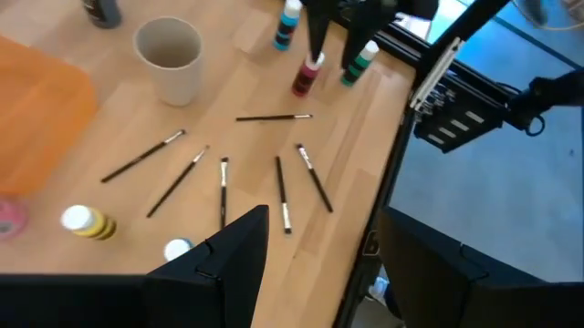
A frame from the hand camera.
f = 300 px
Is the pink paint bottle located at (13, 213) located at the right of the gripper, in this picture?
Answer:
No
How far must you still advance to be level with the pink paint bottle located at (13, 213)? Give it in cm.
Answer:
22.1 cm
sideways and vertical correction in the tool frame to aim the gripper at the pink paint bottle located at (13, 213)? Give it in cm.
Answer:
Left: 35.7 cm, down: 12.2 cm
